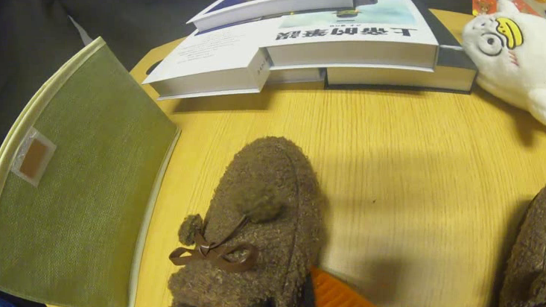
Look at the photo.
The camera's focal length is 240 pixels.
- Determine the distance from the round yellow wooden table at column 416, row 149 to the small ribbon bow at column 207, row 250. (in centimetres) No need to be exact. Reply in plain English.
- The distance separating the round yellow wooden table at column 416, row 149 and the small ribbon bow at column 207, row 250 is roughly 19 cm.
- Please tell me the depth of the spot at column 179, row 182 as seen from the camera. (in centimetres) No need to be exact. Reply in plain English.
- Looking through the camera, the spot at column 179, row 182 is about 25 cm away.
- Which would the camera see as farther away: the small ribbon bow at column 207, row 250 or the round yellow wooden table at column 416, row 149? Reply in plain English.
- Comparing the round yellow wooden table at column 416, row 149 and the small ribbon bow at column 207, row 250, the more distant object is the round yellow wooden table.
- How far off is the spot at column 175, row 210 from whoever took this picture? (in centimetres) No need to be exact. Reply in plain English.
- The camera's distance to the spot at column 175, row 210 comes out to 23 cm.
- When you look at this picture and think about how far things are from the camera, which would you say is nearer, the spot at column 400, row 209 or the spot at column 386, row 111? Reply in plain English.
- Between the spot at column 400, row 209 and the spot at column 386, row 111, the lens is nearest to the spot at column 400, row 209.
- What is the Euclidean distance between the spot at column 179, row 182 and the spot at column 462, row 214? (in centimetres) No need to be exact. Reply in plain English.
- A string stretched from the spot at column 179, row 182 to the spot at column 462, row 214 would measure 27 cm.
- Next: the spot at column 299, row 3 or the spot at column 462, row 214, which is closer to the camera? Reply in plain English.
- In the comparison between the spot at column 299, row 3 and the spot at column 462, row 214, the closer to the camera is the spot at column 462, row 214.
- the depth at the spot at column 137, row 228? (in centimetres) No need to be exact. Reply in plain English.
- The estimated depth of the spot at column 137, row 228 from the camera is 22 cm.
